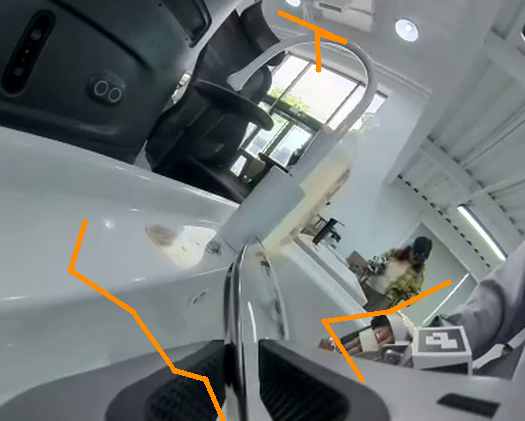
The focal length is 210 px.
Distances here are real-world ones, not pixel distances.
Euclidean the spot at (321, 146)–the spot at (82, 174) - 26.1 cm
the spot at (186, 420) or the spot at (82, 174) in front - The spot at (186, 420)
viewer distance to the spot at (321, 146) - 27.2 cm
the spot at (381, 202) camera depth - 427.2 cm
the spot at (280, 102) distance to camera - 594.8 cm
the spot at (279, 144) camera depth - 579.4 cm
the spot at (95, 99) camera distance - 20.9 cm
